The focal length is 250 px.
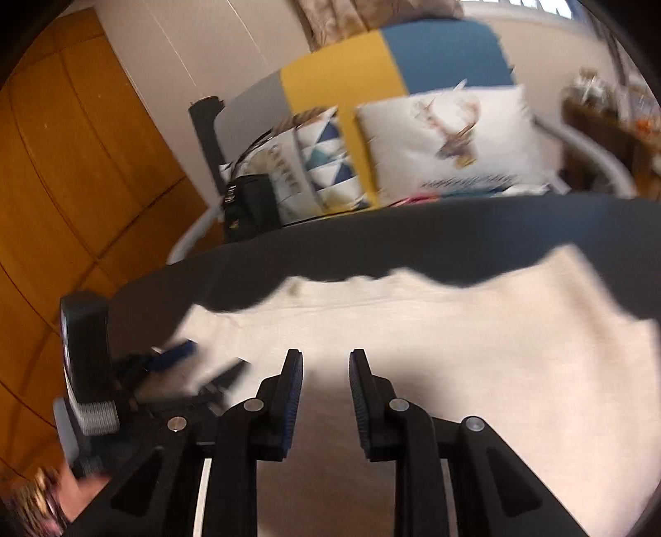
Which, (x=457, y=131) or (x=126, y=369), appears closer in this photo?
(x=126, y=369)

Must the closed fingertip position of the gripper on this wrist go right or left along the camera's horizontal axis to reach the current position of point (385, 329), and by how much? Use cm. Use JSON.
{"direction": "right", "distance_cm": 4.6}

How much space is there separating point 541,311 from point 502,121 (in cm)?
60.1

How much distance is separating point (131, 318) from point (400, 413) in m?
0.640

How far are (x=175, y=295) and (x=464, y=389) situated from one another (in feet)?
1.572

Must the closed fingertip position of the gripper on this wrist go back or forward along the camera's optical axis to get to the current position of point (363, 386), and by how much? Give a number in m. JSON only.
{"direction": "back", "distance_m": 0.039}

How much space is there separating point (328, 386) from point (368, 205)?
0.660m

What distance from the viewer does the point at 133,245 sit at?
0.979 metres

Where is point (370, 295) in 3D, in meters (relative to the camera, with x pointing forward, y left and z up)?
(0.227, -0.041, -0.006)

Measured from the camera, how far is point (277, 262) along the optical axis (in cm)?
33.9

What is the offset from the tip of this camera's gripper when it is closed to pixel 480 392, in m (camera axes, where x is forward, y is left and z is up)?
(0.001, -0.097, -0.029)

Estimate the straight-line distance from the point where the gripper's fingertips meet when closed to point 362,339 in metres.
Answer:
0.074

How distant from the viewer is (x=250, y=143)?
81.5 centimetres

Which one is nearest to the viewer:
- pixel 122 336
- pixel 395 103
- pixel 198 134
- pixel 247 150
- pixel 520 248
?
pixel 520 248

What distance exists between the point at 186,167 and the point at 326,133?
110.2cm

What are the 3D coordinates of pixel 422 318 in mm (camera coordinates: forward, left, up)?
(188, -76, -23)

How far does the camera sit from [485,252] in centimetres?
20.4

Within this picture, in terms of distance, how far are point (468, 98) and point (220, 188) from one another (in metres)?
1.062

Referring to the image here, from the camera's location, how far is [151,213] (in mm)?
1075

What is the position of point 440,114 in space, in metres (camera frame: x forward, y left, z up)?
(0.484, -0.292, 0.447)

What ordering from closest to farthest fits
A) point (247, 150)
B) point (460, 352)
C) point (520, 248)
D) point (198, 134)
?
point (460, 352), point (520, 248), point (247, 150), point (198, 134)

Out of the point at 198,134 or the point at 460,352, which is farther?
the point at 198,134

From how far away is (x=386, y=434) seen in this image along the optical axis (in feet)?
0.227

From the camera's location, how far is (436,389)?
0.144 metres

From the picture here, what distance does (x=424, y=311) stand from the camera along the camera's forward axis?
0.192m

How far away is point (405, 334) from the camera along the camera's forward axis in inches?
7.28

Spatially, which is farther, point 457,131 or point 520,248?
point 457,131
